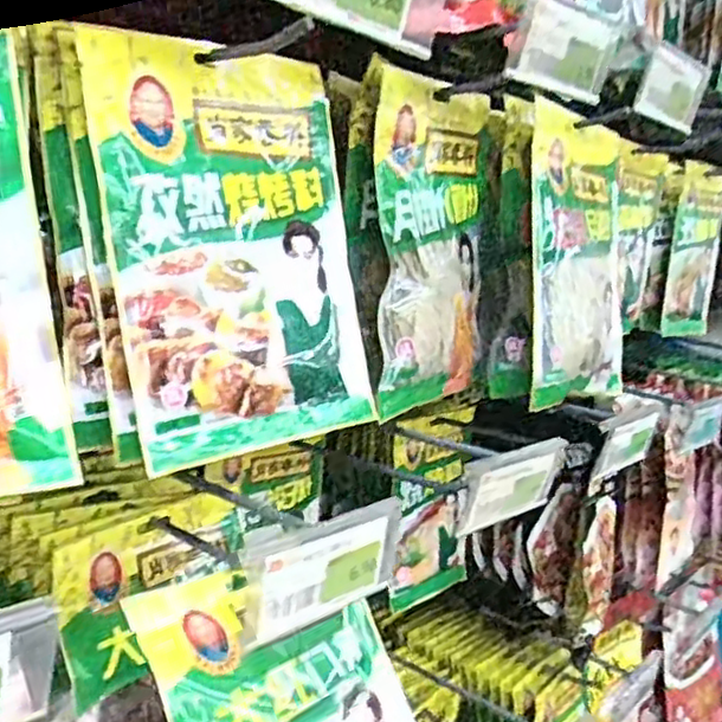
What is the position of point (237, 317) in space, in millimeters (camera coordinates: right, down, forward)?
(-60, -21, 379)

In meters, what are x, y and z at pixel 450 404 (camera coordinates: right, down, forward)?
(0.082, 0.040, 0.722)

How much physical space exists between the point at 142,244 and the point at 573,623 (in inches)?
22.52

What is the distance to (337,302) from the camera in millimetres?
425

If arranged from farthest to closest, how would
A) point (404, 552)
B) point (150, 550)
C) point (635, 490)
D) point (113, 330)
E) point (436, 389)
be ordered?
point (635, 490)
point (404, 552)
point (436, 389)
point (150, 550)
point (113, 330)

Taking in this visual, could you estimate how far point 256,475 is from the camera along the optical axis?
62.4cm

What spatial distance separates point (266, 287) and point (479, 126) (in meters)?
0.244

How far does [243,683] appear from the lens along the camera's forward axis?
0.347 meters

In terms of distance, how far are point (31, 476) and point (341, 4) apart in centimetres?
22.2

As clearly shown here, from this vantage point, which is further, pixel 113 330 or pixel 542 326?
pixel 542 326

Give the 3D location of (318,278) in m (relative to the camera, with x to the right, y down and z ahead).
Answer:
(-0.022, -0.043, 0.418)

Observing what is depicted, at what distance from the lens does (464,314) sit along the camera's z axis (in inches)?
21.72

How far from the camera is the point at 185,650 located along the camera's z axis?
34.3 cm

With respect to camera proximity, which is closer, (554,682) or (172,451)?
(172,451)

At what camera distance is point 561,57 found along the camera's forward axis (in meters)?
0.441

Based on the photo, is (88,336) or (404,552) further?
(404,552)

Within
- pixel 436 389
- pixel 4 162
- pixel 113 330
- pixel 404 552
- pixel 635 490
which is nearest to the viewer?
pixel 4 162

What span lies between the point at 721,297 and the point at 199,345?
90.9 centimetres

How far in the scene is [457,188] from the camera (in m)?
0.531

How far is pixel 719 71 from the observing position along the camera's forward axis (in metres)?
0.787

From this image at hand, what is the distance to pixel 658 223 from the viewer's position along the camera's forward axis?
2.625ft

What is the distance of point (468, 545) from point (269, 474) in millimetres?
254

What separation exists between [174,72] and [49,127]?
0.062 m
